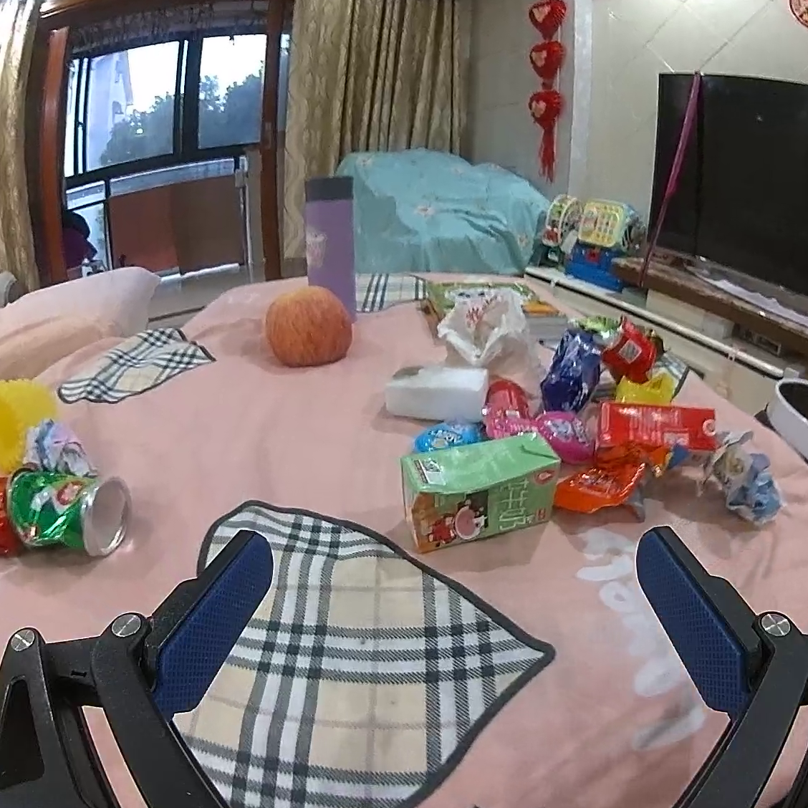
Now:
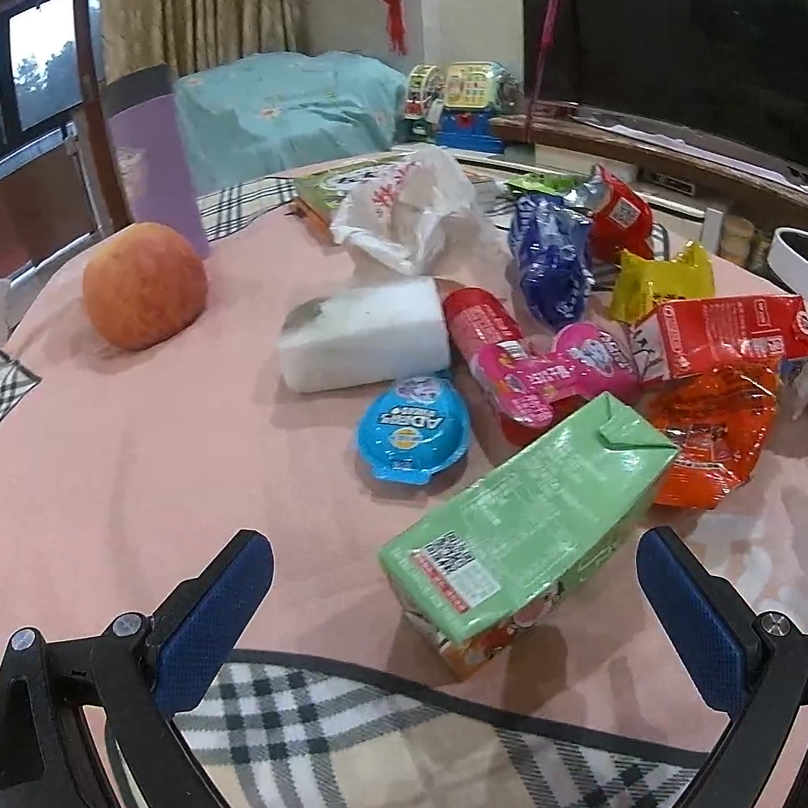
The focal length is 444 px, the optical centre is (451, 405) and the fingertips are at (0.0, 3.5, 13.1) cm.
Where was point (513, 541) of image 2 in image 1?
[459, 472]
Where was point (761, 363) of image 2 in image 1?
[658, 445]
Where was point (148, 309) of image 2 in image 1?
[309, 343]
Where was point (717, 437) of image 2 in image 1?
[610, 479]
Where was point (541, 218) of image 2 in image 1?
[569, 347]
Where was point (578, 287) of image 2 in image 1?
[579, 394]
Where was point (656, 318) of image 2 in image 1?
[599, 410]
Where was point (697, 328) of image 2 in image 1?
[624, 420]
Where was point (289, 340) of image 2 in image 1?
[392, 383]
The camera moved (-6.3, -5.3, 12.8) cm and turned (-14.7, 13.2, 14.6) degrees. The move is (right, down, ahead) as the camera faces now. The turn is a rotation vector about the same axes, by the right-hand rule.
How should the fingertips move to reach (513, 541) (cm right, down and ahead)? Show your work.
In image 1: (459, 472)
Lens distortion: small
Corrected for the turn = (459, 472) rotated by (14.7, -13.2, -14.6) degrees = (358, 367)
Shift in y = 367 - 541 = -174 px
Pixels from centre = 367 - 405 = -38 px
Depth = (focal length * move down - pixels from centre * move ahead) / shift = (444 * (-5.3) - (-38) * 12.8) / (-174) = (-2353.2 - (-486.4)) / (-174) = -1866.8 / (-174) = 10.7 cm
Right of the camera: about 1.6 cm
Down from the camera: about 3.4 cm
Offset = (right, down, depth) - fingertips = (1.6, 3.4, 10.7) - (0.0, 3.5, 13.1) = (1.6, -0.1, -2.4) cm
Between the fingers? yes
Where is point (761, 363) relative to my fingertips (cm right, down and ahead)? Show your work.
In image 1: (658, 445)
Lens distortion: too large to triangulate
Estimated depth: about 14.7 cm
Right of the camera: about 12.6 cm
Down from the camera: about -1.7 cm
Offset = (right, down, depth) - fingertips = (12.6, -1.7, 14.7) - (0.0, 3.5, 13.1) = (12.6, -5.2, 1.6) cm
Between the fingers? no
